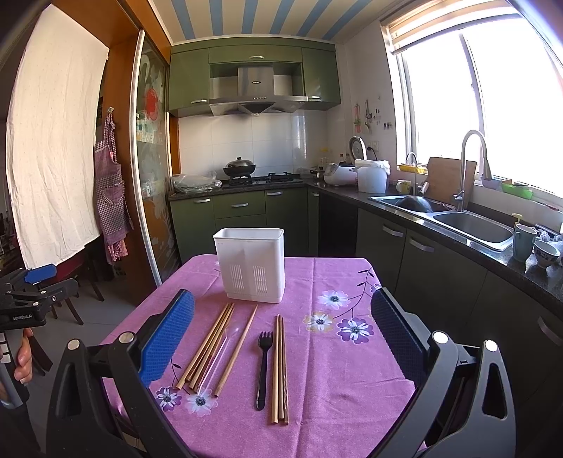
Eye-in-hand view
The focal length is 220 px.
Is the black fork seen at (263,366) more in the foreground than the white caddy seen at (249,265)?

Yes.

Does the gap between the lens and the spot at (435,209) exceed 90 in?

No.

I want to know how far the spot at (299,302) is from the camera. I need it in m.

0.467 m.

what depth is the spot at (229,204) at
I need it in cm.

188.8 cm.

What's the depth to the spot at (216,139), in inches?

85.3 in.

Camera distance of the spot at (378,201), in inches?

41.1 in.

